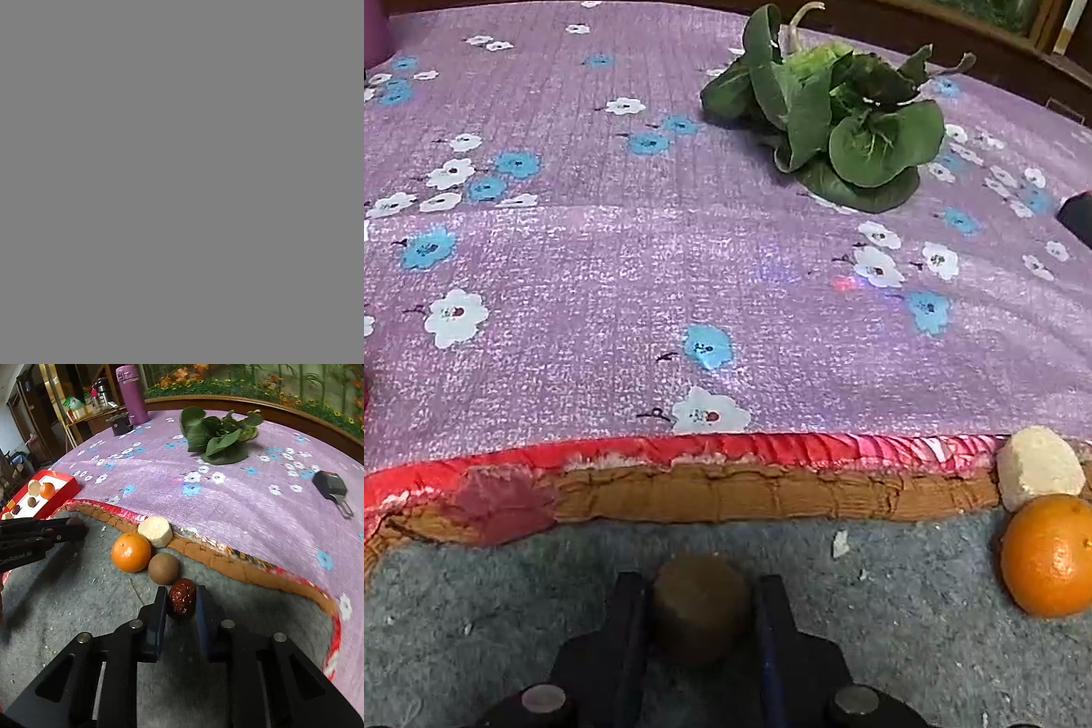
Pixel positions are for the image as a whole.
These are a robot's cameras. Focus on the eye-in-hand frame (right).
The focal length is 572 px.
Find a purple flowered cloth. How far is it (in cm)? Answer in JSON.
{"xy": [615, 263], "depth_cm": 19.7}
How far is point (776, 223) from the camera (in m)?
0.224
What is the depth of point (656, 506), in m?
0.133
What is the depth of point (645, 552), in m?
0.129
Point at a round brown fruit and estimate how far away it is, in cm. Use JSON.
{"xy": [700, 610], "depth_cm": 11.2}
